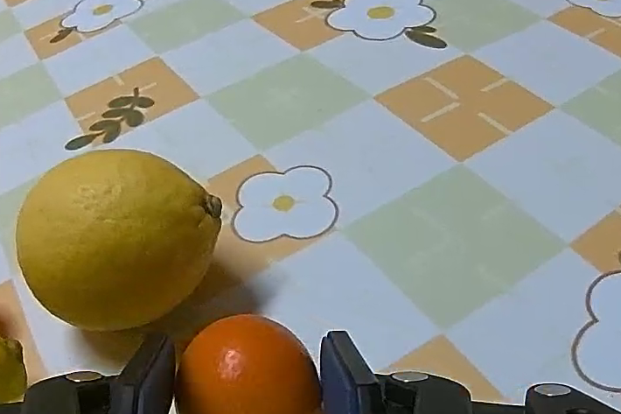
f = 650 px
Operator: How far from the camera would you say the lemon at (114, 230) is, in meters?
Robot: 0.180 meters
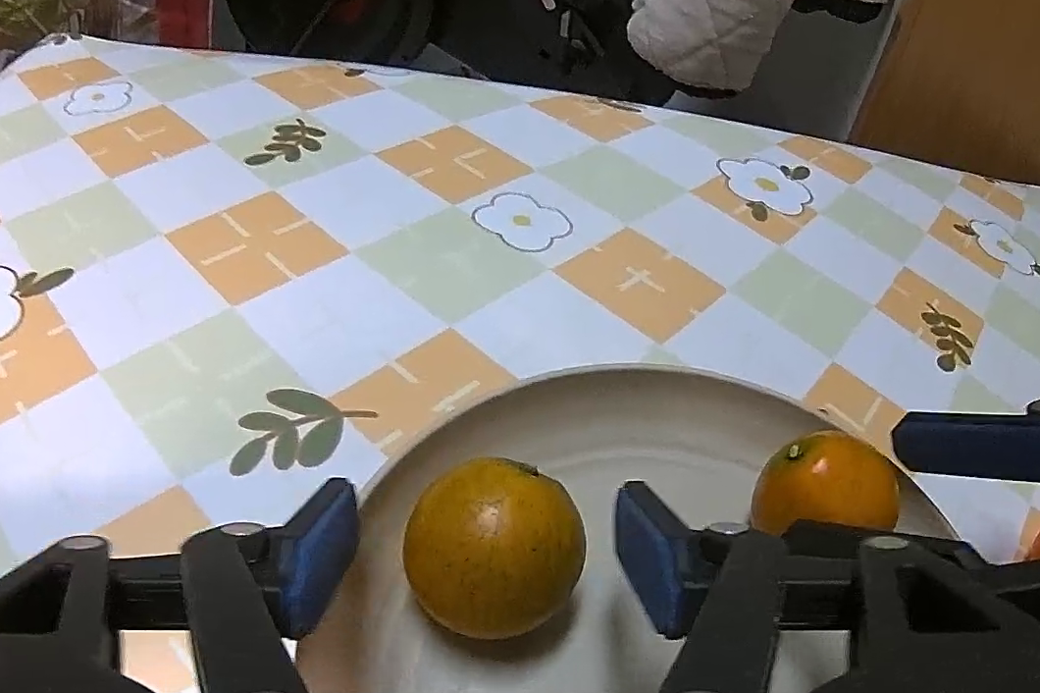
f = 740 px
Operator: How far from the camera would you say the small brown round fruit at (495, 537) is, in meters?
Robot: 0.156 meters
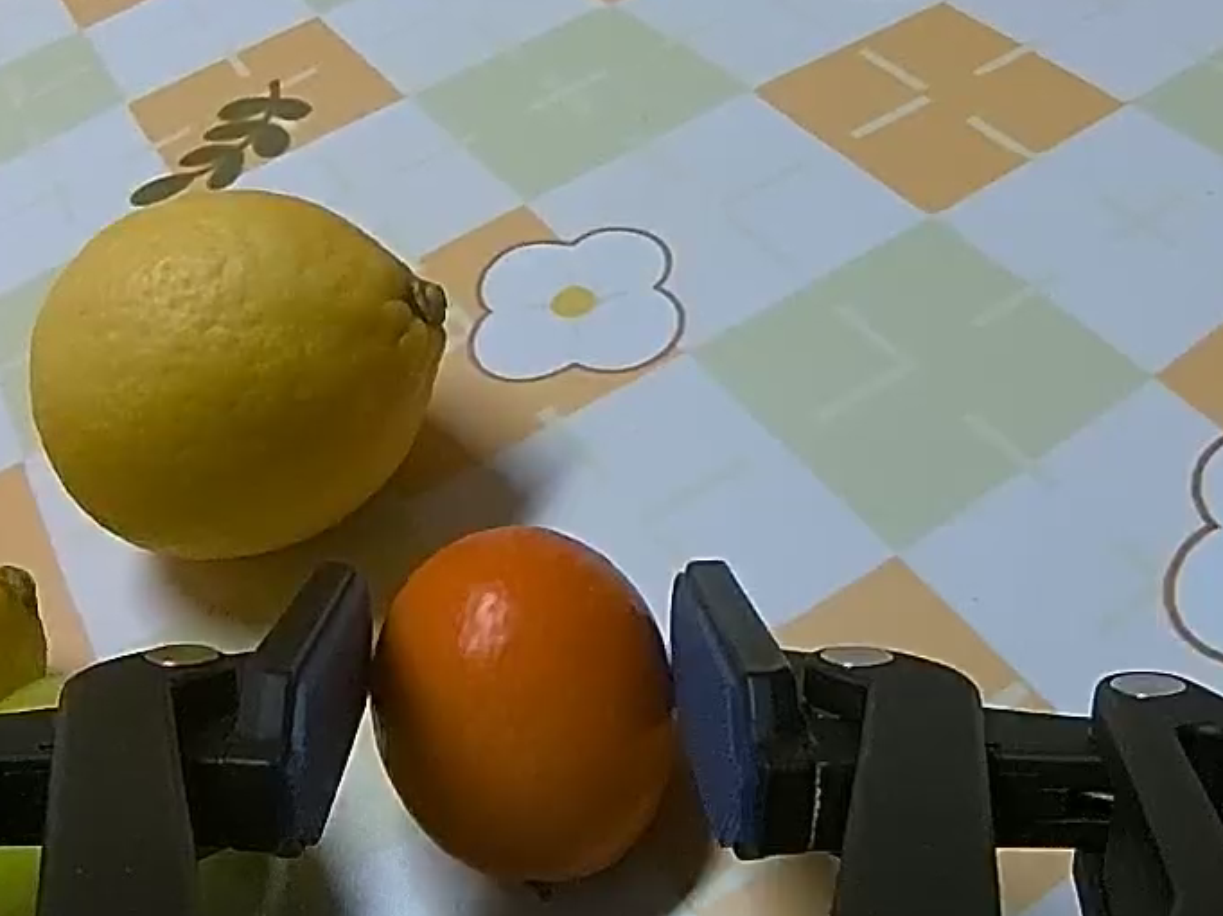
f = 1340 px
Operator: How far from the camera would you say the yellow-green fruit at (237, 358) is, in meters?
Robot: 0.182 meters
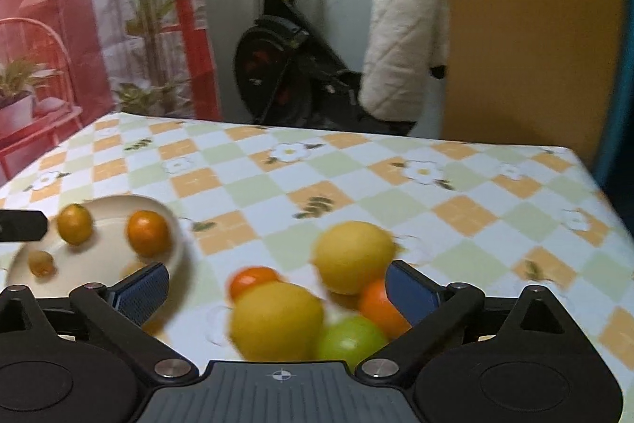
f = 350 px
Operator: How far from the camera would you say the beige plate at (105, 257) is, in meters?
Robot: 0.323 meters
